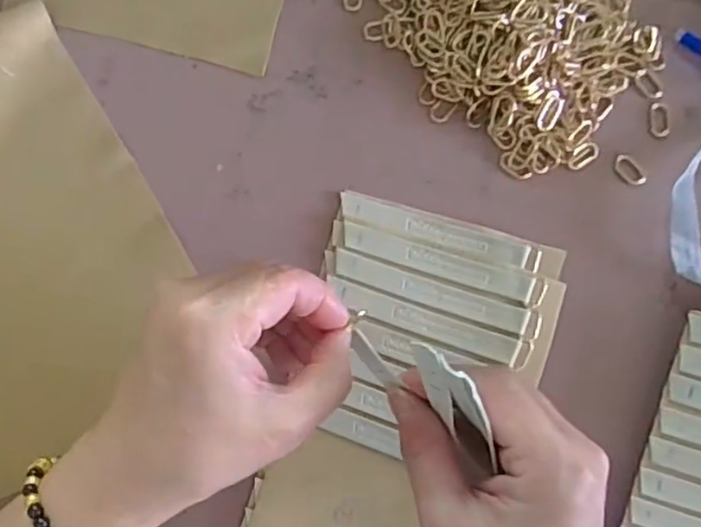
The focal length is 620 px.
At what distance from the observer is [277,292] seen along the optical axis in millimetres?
228

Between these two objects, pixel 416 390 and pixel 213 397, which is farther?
pixel 416 390

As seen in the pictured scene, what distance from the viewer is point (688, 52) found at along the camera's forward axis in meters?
0.370

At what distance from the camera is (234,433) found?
0.220m

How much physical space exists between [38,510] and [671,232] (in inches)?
12.89

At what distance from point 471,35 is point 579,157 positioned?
0.084 meters

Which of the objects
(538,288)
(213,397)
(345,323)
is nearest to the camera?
(213,397)

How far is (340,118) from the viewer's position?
1.141 feet

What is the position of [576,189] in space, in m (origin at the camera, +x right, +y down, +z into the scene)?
(0.114, -0.035, 0.353)

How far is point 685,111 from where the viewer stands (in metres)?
0.366

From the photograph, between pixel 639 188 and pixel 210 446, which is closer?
pixel 210 446

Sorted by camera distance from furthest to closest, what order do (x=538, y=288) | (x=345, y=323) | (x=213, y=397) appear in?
(x=538, y=288), (x=345, y=323), (x=213, y=397)

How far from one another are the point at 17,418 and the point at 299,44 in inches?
9.84

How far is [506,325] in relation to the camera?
327 millimetres

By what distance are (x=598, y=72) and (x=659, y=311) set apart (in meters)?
0.128

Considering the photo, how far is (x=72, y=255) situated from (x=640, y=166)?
300mm

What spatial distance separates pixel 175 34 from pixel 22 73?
0.084 meters

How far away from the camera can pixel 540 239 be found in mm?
348

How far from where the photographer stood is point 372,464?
31.5 cm

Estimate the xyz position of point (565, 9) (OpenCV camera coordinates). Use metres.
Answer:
(0.105, -0.125, 0.354)

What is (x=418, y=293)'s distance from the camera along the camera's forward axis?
332 millimetres

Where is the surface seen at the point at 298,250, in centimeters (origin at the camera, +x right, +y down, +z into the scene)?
(-2.9, -0.5, 33.4)
